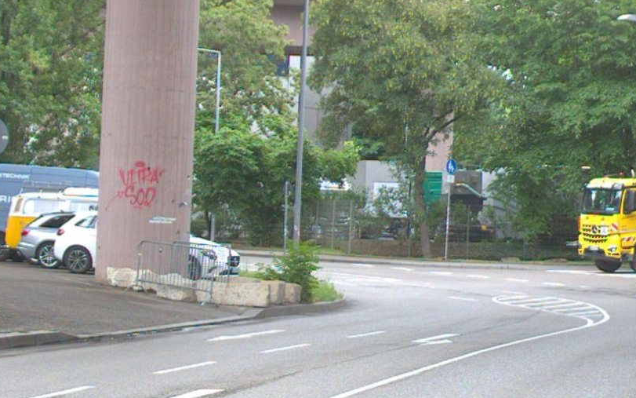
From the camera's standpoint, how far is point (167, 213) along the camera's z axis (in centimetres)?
5750

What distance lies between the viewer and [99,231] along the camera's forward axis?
209 ft

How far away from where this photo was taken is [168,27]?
189ft

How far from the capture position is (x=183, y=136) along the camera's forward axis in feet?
189
